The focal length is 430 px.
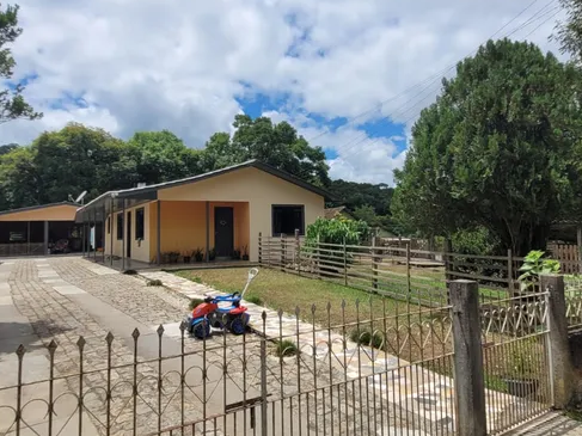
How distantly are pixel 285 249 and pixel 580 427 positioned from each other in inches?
454

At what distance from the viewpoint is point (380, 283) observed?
403 inches

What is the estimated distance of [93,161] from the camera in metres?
32.8

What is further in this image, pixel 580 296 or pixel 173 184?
pixel 173 184

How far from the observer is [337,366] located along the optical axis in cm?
525

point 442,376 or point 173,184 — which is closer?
point 442,376

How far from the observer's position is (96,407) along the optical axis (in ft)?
13.8

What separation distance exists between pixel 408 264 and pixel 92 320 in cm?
621

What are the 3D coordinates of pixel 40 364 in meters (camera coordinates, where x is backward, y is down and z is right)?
(-5.51, 1.81, -3.10)

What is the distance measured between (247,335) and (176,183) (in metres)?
9.93

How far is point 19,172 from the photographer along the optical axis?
106 feet

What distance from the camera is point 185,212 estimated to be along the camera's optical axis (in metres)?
18.5

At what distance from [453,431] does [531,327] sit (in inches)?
56.1

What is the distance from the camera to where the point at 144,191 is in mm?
14800

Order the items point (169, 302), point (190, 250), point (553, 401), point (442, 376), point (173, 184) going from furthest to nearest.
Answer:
point (190, 250), point (173, 184), point (169, 302), point (553, 401), point (442, 376)

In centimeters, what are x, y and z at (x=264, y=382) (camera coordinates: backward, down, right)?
(-275, 103, -16)

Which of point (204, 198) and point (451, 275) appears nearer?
point (451, 275)

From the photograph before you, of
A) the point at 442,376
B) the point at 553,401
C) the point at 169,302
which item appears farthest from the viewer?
the point at 169,302

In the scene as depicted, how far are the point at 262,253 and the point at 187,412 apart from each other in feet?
41.5

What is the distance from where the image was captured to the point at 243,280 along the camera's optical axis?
12.8 metres

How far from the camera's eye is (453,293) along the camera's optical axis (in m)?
3.49

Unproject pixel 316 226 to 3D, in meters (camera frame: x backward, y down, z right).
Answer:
(-13.65, 0.24, 0.83)

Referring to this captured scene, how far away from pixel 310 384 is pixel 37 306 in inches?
296
